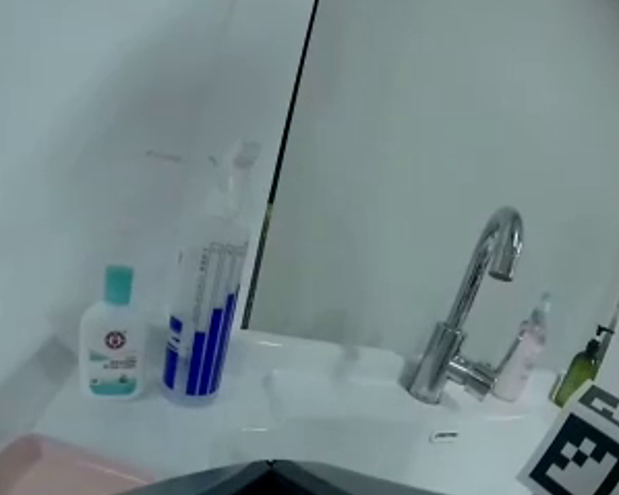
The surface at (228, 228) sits 26cm from the camera.
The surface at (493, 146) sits 68cm from the camera.
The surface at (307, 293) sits 57cm from the camera.
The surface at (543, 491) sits 14cm from the camera.
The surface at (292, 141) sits 54cm from the camera.
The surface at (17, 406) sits 17cm from the camera.
